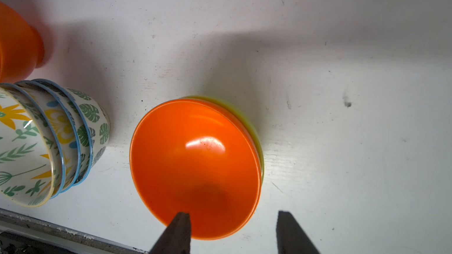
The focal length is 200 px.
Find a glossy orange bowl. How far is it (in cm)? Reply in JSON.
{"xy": [195, 165], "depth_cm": 20.4}
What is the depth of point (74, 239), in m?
0.350
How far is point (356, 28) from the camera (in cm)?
17.1
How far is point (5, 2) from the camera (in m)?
0.275
